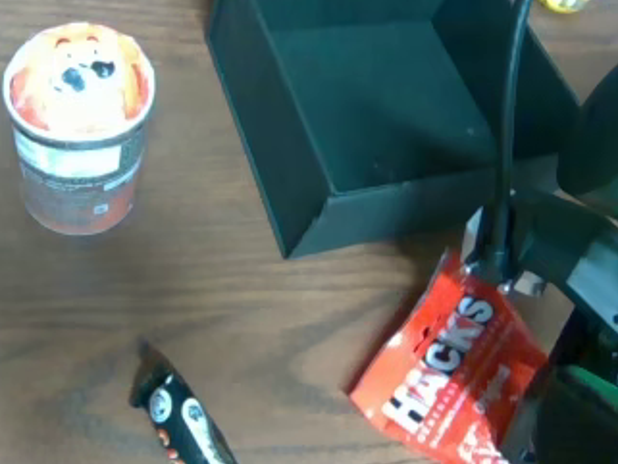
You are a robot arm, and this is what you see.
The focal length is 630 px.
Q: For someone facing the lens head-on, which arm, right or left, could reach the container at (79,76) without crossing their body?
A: right
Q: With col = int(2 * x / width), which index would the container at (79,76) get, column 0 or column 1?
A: column 0
